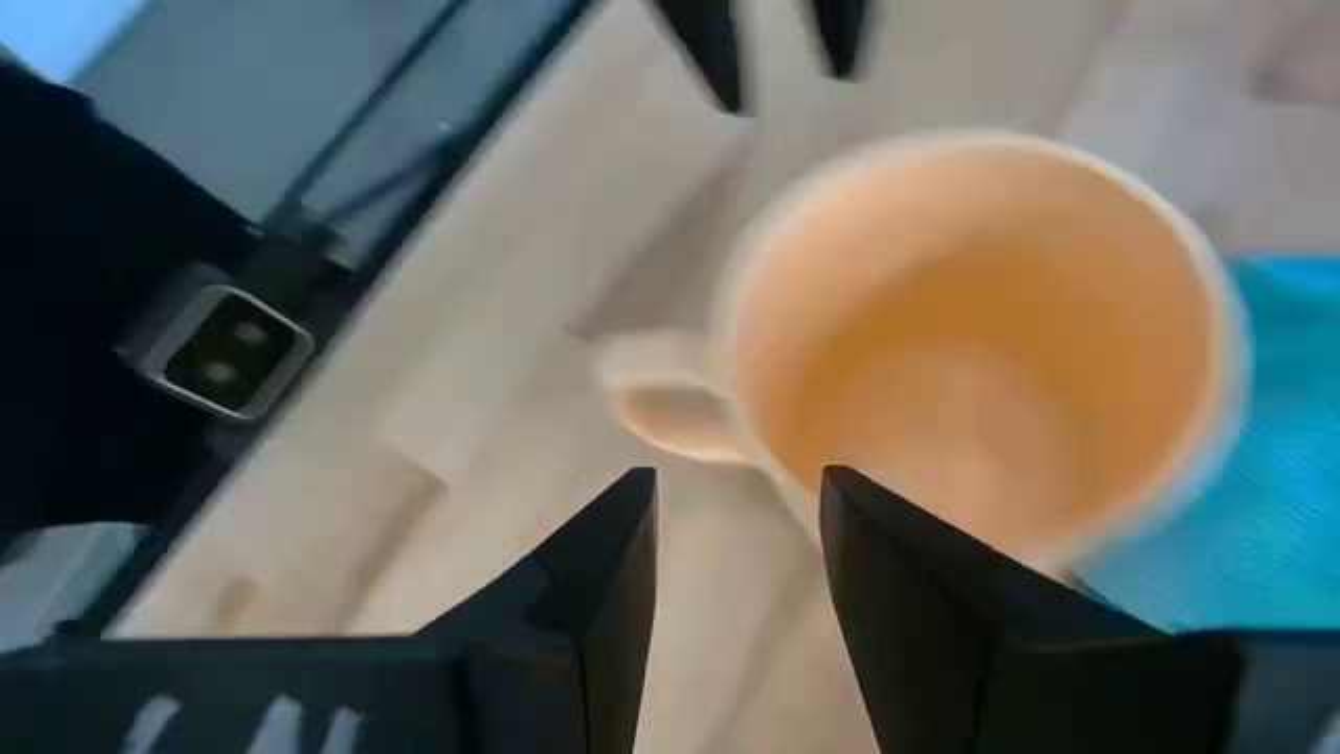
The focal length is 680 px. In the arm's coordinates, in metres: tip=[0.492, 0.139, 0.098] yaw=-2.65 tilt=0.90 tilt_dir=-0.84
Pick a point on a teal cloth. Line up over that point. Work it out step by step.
Teal cloth: at (1236, 566)
Going straight down, the gripper lands at: (817, 603)
Offset right in the picture ~ 0.087 m
Offset up in the picture ~ -0.005 m (as if seen from straight overhead; perspective puts the point's pixel above the landing spot)
Picture right, in the arm's axes = (cos(yaw), sin(yaw)) = (cos(-2.65), sin(-2.65)) = (-0.882, -0.472)
Picture up, in the arm's axes = (-sin(yaw), cos(yaw)) = (0.472, -0.882)
Move = offset right * picture right + offset up * picture up = 0.087 * (-0.882, -0.472) + (-0.005) * (0.472, -0.882) = (-0.079, -0.037) m
Goal = tip + move = (0.492, 0.139) + (-0.079, -0.037) = (0.413, 0.102) m
Distance to move = sqrt((-0.079)**2 + (-0.037)**2) = 0.087 m
Lined up before moving (within 0.02 m)? 0.087 >= 0.02, so no
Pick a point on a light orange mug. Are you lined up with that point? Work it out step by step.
Light orange mug: at (974, 342)
Going straight down, the gripper lands at: (817, 603)
Offset right in the picture ~ 0.051 m
Offset up in the picture ~ 0.059 m
Picture right, in the arm's axes = (cos(yaw), sin(yaw)) = (cos(-2.65), sin(-2.65)) = (-0.882, -0.472)
Picture up, in the arm's axes = (-sin(yaw), cos(yaw)) = (0.472, -0.882)
Move = offset right * picture right + offset up * picture up = 0.051 * (-0.882, -0.472) + 0.059 * (0.472, -0.882) = (-0.017, -0.076) m
Goal = tip + move = (0.492, 0.139) + (-0.017, -0.076) = (0.475, 0.063) m
Distance to move = sqrt((-0.017)**2 + (-0.076)**2) = 0.078 m
Lined up (within 0.02 m)? 0.078 >= 0.02, so no
